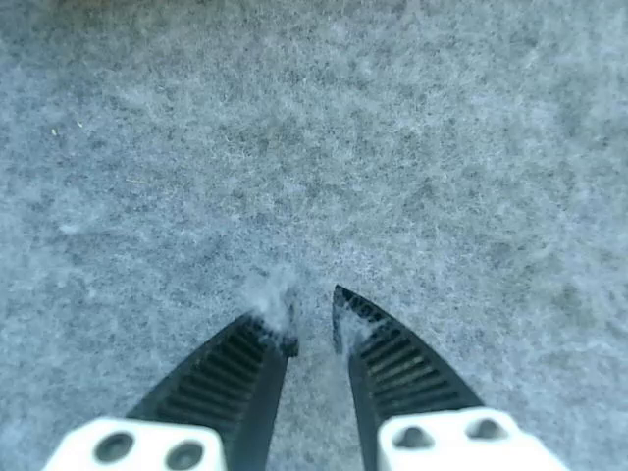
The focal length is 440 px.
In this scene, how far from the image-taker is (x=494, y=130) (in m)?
0.13

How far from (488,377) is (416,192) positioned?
2.27 inches

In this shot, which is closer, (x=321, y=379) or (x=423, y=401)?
(x=423, y=401)

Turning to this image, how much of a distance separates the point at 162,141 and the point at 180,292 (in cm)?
4.7

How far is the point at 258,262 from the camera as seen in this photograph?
0.440 ft

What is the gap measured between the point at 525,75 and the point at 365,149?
0.05m

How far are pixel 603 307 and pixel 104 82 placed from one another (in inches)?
6.50

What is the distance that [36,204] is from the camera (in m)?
0.14

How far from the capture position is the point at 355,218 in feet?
0.44

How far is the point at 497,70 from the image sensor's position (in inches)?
5.30

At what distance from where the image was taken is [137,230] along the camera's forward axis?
136 millimetres

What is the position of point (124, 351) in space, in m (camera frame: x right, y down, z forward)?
(-0.057, 0.035, 0.134)

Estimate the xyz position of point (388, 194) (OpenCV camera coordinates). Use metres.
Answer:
(0.023, -0.012, 0.134)

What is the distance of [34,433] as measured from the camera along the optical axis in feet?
0.44

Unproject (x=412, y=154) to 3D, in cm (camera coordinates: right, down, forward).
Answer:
(3.0, -2.4, 13.4)

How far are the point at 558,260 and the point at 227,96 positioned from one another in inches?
4.37

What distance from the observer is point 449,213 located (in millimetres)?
133

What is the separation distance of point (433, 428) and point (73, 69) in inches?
5.64

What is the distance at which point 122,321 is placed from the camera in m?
0.13
